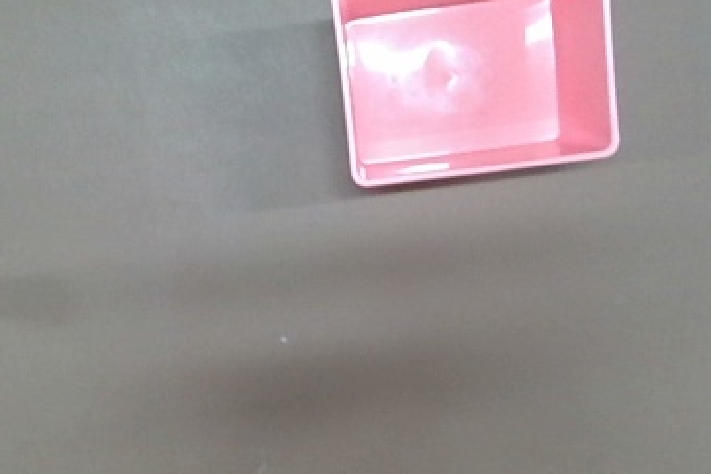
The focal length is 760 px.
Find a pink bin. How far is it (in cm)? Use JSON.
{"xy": [478, 65], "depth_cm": 47.1}
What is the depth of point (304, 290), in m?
0.499
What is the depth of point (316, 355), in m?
0.506
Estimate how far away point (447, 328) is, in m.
0.499
